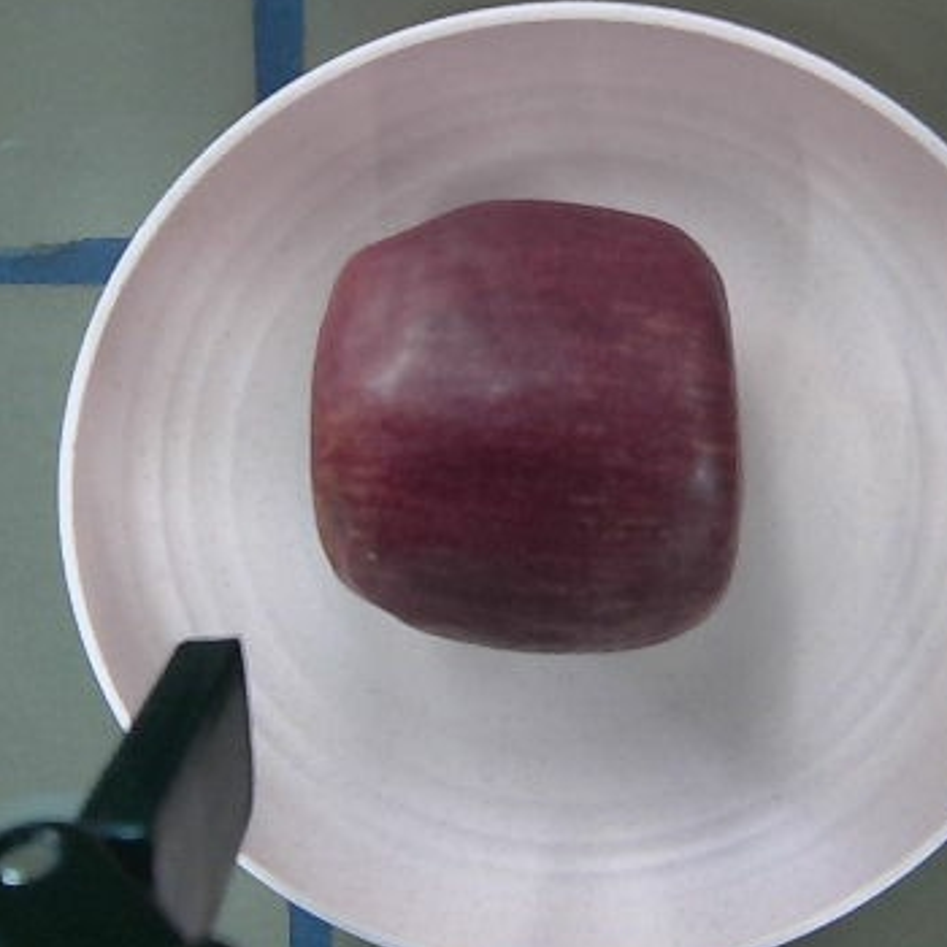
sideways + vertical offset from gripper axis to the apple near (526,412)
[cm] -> left by 1.3; up by 2.7
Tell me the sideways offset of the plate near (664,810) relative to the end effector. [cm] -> right by 1.5
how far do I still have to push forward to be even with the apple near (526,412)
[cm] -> 2.6
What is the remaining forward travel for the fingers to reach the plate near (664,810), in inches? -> 4.1
